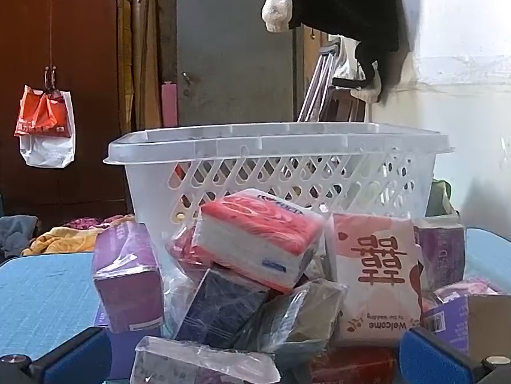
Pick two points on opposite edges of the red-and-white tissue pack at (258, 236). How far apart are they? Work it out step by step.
Real size ≈ 5.8 cm
Edge pixels: (199, 214), (312, 257)
Size in pixels = √((312 − 199)² + (257 − 214)²) = 121 px
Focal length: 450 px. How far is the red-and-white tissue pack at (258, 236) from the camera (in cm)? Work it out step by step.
Distance from the camera = focal length × real size / size in pixels = 450 × 5.8 / 121 = 21.6 cm
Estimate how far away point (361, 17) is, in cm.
132.2
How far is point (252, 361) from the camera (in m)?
0.192
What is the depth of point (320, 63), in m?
2.010
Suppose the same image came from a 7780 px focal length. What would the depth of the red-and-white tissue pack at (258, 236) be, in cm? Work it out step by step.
Distance from the camera = focal length × real size / size in pixels = 7780 × 5.8 / 121 = 372.9 cm
